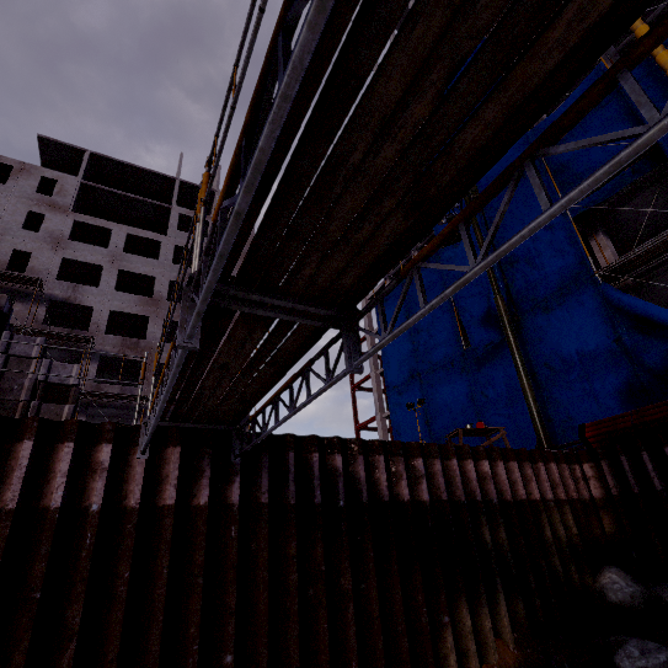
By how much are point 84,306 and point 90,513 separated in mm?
29780

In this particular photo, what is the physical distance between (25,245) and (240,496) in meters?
33.7

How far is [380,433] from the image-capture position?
32.8 metres

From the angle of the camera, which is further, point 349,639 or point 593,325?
point 593,325

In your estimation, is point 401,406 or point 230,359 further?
point 401,406

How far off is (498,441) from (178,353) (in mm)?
20714

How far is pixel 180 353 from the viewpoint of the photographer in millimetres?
3091

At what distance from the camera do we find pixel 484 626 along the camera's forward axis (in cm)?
744

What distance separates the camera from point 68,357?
1170 inches

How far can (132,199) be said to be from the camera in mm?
37003

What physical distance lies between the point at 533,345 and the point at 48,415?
65.3 feet

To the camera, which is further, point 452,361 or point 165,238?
point 165,238

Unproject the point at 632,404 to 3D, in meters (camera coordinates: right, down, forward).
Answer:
(11.62, 2.75, 15.54)

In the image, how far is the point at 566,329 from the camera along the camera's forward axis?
18.4 meters

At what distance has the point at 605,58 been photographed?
831 inches

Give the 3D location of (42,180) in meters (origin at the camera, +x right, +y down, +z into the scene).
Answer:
(-25.63, -13.48, 34.35)

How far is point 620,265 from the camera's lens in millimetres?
17340

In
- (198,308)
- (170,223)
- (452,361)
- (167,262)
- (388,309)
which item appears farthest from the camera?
(170,223)

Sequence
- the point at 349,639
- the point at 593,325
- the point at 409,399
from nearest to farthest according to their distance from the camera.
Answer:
the point at 349,639 < the point at 593,325 < the point at 409,399

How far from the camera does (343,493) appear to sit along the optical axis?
730 centimetres

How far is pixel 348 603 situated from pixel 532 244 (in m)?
19.9

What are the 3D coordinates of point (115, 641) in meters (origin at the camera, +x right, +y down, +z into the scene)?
(-2.81, 3.96, 4.89)

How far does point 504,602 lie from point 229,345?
25.9ft
